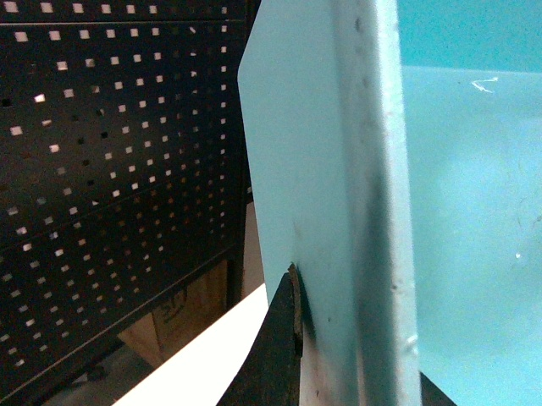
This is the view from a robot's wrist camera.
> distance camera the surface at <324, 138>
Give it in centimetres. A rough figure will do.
7cm
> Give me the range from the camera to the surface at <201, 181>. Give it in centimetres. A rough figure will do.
75cm
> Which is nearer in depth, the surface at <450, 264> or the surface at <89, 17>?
the surface at <450, 264>
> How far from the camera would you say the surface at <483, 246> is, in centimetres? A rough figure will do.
17cm
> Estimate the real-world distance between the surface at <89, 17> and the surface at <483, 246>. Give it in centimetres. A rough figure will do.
54cm
